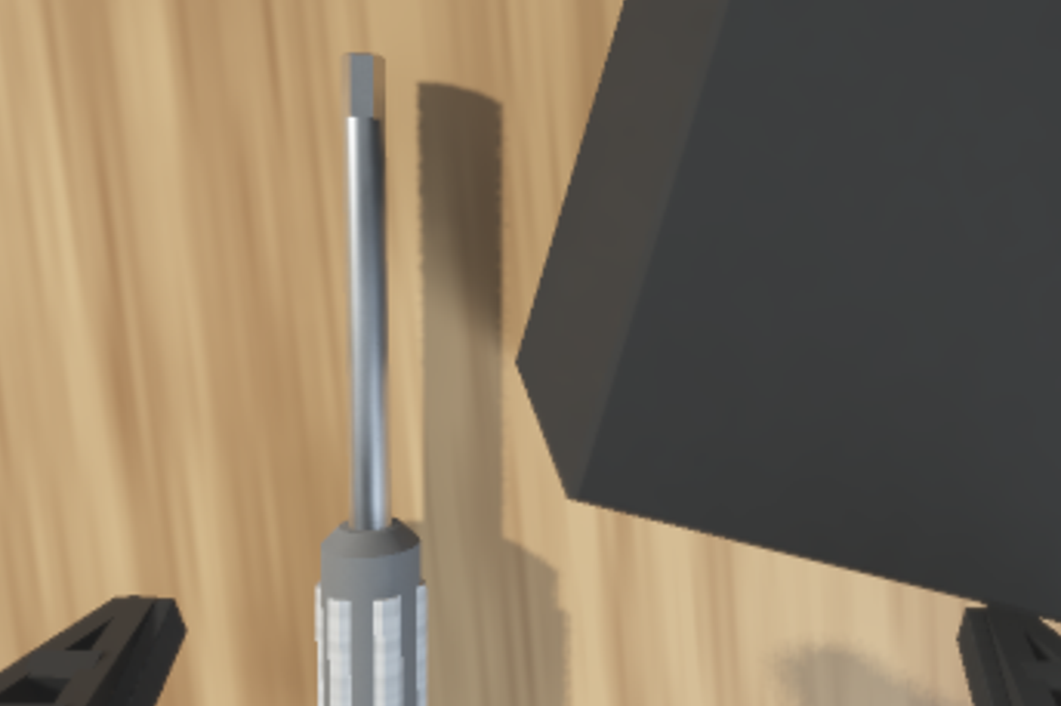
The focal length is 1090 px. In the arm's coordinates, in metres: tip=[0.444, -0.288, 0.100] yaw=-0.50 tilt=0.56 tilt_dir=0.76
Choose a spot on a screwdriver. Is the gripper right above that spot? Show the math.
Screwdriver: at (368, 547)
Going straight down, the gripper lands at: (532, 478)
Offset right in the picture ≈ -0.027 m
Offset up in the picture ≈ -0.005 m
Picture right, in the arm's axes = (cos(yaw), sin(yaw)) = (cos(-0.50), sin(-0.50)) = (0.878, -0.479)
Picture up, in the arm's axes = (-sin(yaw), cos(yaw)) = (0.479, 0.878)
Move = offset right × picture right + offset up × picture up = -0.027 × (0.878, -0.479) + (-0.005) × (0.479, 0.878) = (-0.026, 0.009) m
Target = tip + move = (0.444, -0.288) + (-0.026, 0.009) = (0.418, -0.279) m
Distance to move = √((-0.026)² + 0.009²) = 0.028 m
Lined up (within 0.02 m)? 0.028 ≥ 0.02, so no
